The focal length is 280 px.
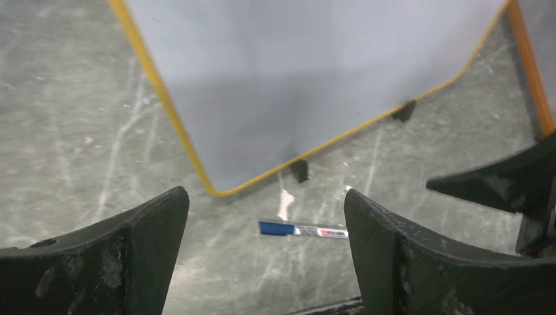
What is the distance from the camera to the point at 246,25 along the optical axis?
15.6 centimetres

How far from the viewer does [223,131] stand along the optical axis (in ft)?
0.69

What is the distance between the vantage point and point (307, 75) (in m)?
0.21

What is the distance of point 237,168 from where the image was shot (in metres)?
0.26

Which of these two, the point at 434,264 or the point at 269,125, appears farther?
the point at 269,125

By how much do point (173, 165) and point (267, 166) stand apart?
3.93 inches

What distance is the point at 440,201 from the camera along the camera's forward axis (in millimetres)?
381

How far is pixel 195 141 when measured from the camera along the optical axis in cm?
20.6

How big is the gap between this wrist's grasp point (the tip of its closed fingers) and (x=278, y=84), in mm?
88

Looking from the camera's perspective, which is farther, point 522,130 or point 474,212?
point 522,130

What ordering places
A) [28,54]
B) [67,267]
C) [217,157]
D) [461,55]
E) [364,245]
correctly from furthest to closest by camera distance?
1. [461,55]
2. [28,54]
3. [217,157]
4. [364,245]
5. [67,267]

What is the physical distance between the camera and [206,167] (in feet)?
0.77

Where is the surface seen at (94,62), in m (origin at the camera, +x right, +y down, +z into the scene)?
(-0.183, -0.097, 0.281)

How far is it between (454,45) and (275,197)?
0.825 feet

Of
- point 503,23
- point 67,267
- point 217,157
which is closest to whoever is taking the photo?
point 67,267

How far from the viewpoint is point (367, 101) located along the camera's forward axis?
28.6 centimetres

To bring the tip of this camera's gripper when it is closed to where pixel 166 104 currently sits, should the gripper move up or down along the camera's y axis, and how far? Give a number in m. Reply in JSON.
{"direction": "up", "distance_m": 0.051}

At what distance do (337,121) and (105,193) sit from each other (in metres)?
0.24

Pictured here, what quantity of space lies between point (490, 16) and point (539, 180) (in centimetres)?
18.7

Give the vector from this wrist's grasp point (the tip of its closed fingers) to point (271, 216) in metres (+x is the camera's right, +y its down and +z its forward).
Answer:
(-0.001, 0.047, 0.171)

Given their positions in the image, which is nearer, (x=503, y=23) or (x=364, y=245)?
(x=364, y=245)

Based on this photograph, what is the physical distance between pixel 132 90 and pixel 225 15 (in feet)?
0.61

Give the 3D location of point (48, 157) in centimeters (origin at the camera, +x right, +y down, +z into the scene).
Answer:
(-21.8, -0.1, 26.7)

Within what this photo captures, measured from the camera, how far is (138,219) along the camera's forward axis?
0.10m

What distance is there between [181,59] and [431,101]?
35.2 cm

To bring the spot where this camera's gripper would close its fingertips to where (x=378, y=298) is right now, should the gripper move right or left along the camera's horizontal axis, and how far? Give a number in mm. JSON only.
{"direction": "right", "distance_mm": 41}

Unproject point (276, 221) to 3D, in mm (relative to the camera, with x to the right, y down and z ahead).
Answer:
(-1, 70, 322)
